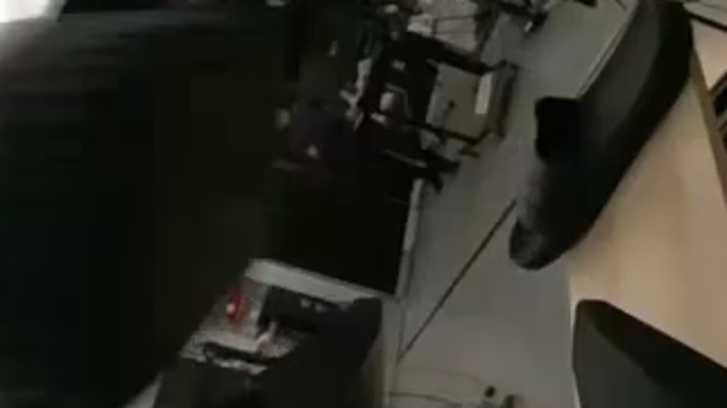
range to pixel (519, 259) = 0.66 m.
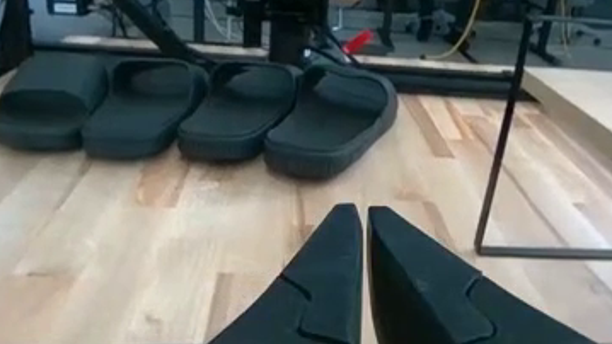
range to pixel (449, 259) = 0.08 m.
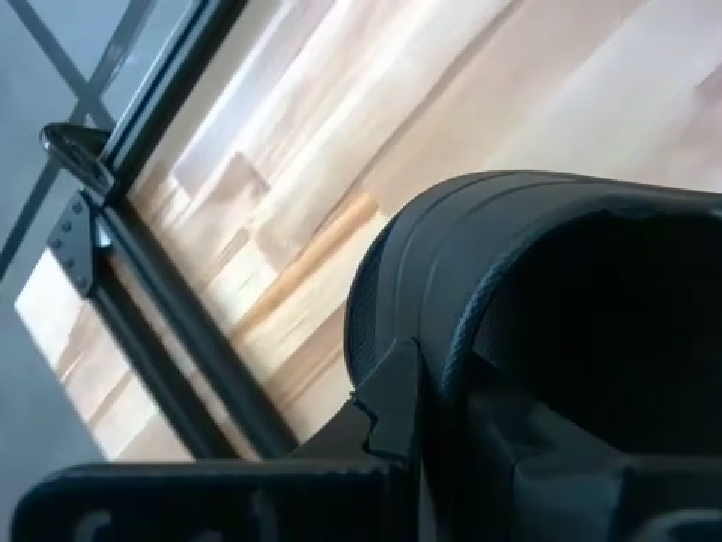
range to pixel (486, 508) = 0.07 m.
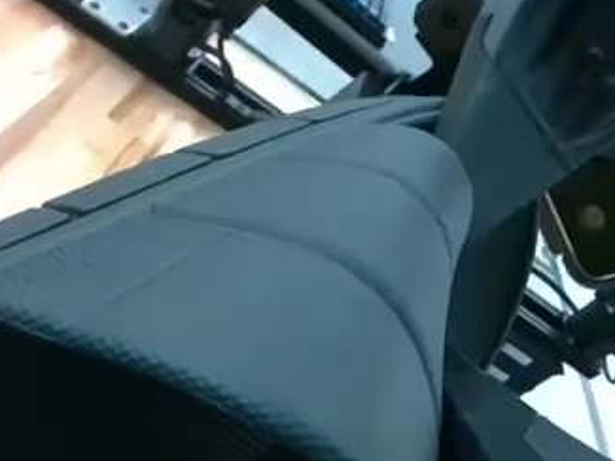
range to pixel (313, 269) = 0.07 m.
